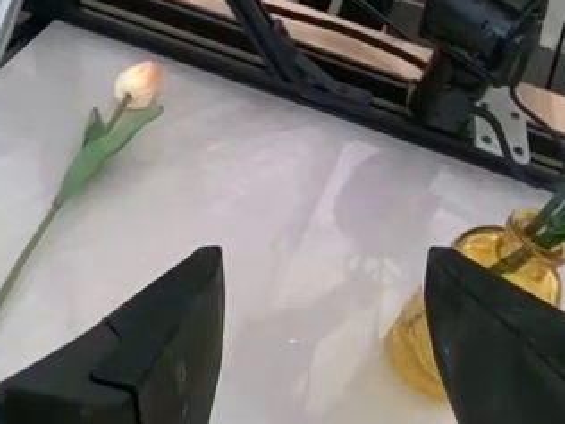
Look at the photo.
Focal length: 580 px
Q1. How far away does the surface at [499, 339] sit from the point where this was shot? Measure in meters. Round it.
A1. Roughly 0.08 meters

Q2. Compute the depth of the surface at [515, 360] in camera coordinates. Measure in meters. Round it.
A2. Roughly 0.07 meters

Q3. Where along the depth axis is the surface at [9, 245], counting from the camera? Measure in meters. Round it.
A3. Roughly 0.35 meters

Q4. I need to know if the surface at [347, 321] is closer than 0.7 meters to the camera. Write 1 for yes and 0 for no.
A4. 1

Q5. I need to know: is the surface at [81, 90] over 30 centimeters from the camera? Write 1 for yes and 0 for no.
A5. 1

